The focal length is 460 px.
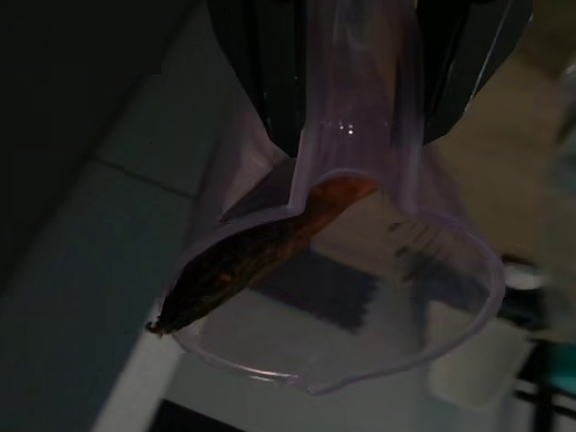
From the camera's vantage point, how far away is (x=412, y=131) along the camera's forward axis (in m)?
0.085

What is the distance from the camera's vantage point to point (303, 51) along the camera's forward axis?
7.5 cm

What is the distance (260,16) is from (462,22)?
0.097ft

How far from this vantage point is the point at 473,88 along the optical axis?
8.0 centimetres

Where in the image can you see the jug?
(350, 275)

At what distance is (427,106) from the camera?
0.082 meters

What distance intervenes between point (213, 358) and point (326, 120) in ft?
0.290

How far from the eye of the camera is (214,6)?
70 millimetres

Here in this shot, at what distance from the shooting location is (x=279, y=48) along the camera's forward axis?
7.1 centimetres

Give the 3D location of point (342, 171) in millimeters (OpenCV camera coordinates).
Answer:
(11, -9, 93)

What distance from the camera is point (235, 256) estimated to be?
0.104 meters

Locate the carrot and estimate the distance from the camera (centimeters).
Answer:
(252, 256), 10.5 centimeters

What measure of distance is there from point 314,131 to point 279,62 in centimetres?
1.9

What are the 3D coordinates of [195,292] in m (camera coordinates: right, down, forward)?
(-0.020, 0.016, 0.100)

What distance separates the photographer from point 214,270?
0.103 metres
